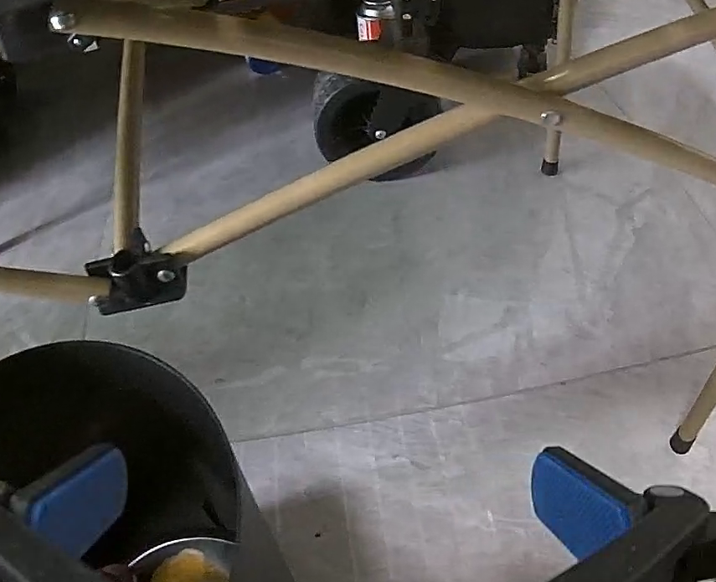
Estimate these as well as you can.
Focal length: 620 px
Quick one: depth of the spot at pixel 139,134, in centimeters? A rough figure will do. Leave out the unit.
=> 34
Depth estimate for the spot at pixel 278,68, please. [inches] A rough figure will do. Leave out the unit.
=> 42
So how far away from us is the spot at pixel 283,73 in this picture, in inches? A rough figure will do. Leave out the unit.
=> 42
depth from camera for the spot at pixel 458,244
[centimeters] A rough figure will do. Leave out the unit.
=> 74
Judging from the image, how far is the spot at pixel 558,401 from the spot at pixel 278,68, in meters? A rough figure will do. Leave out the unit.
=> 0.77
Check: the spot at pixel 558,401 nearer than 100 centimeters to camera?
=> Yep
